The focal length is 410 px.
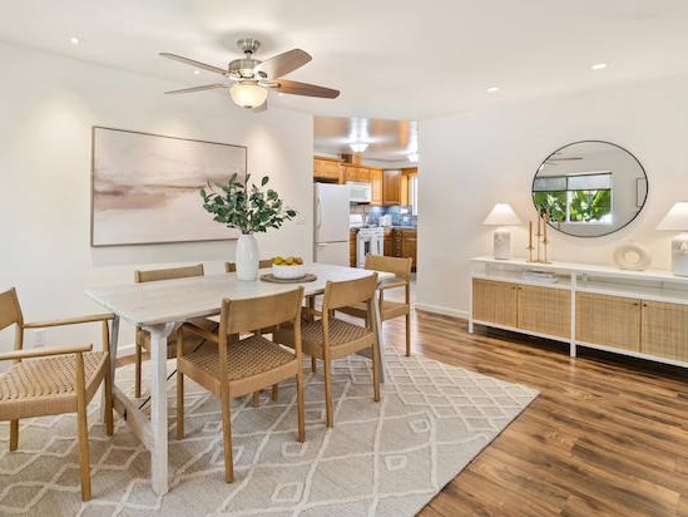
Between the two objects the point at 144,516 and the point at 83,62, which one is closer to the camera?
the point at 144,516

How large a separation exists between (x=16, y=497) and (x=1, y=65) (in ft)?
8.89

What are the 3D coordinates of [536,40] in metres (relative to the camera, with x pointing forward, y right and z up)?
(2.71, 1.26, 1.42)

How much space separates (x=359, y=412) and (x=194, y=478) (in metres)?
1.02

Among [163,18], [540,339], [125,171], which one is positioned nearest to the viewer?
[163,18]

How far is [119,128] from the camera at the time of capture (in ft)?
10.8

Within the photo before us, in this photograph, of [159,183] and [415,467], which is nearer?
[415,467]

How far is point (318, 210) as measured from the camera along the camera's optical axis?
541 centimetres

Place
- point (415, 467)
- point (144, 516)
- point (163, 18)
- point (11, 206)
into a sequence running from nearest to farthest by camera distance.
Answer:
1. point (144, 516)
2. point (415, 467)
3. point (163, 18)
4. point (11, 206)

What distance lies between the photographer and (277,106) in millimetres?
4365

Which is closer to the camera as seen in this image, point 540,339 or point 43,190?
point 43,190

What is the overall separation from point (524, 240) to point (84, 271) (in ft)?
13.5

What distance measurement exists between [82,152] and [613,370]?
4.51 metres

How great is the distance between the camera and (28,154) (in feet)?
9.41

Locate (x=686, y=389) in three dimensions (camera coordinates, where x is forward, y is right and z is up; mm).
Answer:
(2952, 2420, -928)

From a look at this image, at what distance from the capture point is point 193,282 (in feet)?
8.41

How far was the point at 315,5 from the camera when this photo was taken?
2.23 meters

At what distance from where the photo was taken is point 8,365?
2.95 metres

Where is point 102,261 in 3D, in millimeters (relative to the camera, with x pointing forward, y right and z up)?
(3280, -1971, -26)

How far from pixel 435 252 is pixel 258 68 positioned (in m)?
3.26

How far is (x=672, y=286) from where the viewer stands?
3.43 m

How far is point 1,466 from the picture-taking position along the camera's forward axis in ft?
6.33

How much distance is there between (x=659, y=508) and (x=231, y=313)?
6.51 feet
